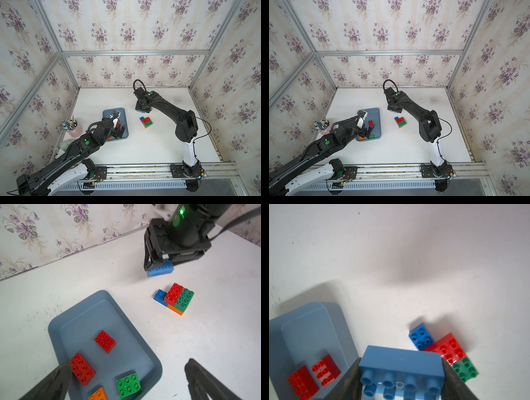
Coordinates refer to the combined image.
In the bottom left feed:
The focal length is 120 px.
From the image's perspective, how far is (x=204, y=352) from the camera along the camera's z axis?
0.30 m

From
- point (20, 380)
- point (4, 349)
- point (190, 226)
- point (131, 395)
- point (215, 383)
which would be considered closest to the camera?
point (215, 383)

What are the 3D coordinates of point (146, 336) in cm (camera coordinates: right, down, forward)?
(4.4, 8.8, 32.4)

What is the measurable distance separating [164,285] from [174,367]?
0.784 ft

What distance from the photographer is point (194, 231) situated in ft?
0.54

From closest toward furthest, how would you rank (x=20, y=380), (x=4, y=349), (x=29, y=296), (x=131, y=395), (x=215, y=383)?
(x=215, y=383) < (x=131, y=395) < (x=20, y=380) < (x=4, y=349) < (x=29, y=296)

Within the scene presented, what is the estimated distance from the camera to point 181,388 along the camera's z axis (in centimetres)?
26.3

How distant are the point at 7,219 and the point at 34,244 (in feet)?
0.31

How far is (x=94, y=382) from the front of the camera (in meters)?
0.28

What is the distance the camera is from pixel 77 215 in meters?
0.47

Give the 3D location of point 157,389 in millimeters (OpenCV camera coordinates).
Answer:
(59, 183, 265)

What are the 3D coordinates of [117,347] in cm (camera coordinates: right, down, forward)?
(-3.5, 11.4, 31.1)

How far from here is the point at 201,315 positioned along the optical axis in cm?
34.7

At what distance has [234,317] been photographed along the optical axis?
338 millimetres

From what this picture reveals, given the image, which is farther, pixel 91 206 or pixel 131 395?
pixel 91 206

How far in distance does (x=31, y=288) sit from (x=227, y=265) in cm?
75.1

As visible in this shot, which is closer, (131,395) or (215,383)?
(215,383)

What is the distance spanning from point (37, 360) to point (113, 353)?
20.2 cm

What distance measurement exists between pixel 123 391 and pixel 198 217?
0.32 meters

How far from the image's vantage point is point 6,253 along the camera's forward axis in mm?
440

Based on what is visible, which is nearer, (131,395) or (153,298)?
(131,395)

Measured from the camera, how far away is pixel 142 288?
40.5 centimetres

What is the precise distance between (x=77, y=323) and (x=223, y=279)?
1.666ft
